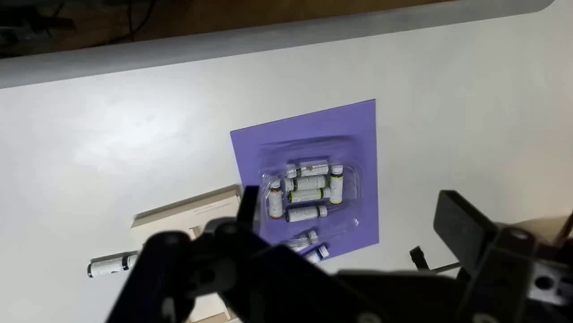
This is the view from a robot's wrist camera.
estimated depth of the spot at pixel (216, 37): 489 millimetres
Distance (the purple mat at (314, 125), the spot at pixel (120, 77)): 303 millimetres
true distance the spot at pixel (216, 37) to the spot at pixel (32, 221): 406 millimetres
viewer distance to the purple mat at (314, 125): 564 millimetres
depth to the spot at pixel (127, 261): 572 millimetres
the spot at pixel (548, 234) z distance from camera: 871 millimetres
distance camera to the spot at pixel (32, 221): 516 millimetres
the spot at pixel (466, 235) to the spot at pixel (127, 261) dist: 581 millimetres
